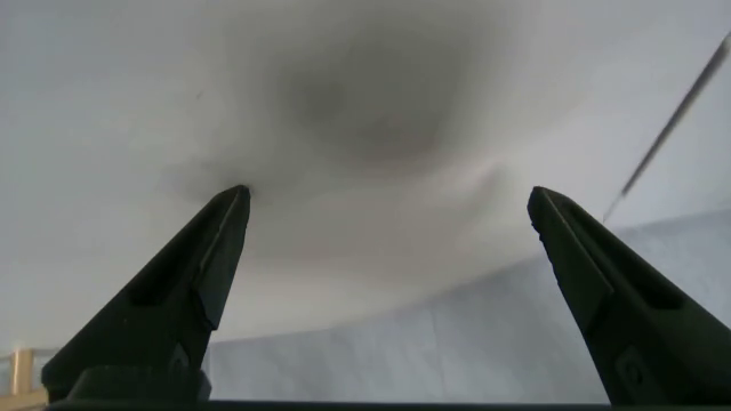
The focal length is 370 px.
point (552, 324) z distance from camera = 59.2 centimeters
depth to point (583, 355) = 56.9 centimeters
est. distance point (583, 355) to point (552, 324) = 5.9 centimeters
